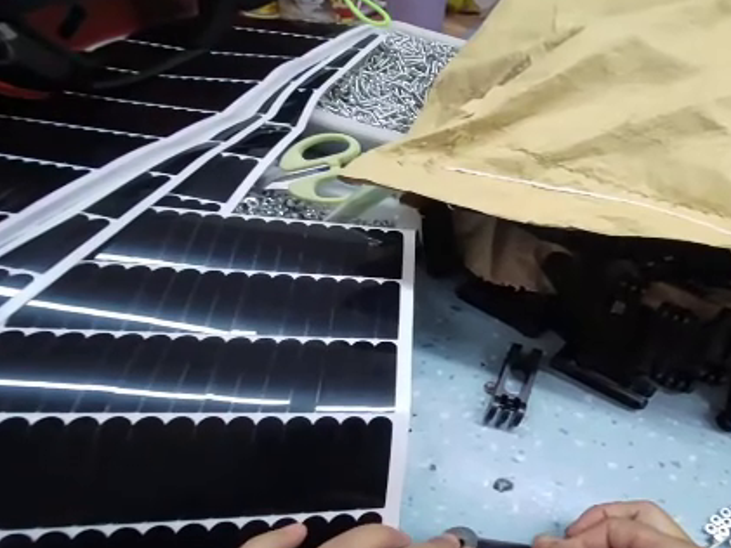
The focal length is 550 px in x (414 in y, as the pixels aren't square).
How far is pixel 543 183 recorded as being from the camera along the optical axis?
28.3 cm

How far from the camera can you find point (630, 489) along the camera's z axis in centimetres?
28.5

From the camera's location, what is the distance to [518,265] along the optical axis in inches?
15.67

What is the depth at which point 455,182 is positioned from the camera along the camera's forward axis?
0.288 metres

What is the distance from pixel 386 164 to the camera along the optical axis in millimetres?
301

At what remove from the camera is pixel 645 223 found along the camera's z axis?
0.240 metres

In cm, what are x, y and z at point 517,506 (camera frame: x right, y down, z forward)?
(8.2, 17.1, 28.0)

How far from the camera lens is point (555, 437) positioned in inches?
12.28

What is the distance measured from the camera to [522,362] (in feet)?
1.129

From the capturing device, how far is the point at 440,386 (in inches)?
13.43

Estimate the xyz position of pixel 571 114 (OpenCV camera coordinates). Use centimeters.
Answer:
(11.0, -11.5, 28.6)

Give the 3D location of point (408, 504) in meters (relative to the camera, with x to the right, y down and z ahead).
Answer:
(0.023, 0.163, 0.285)
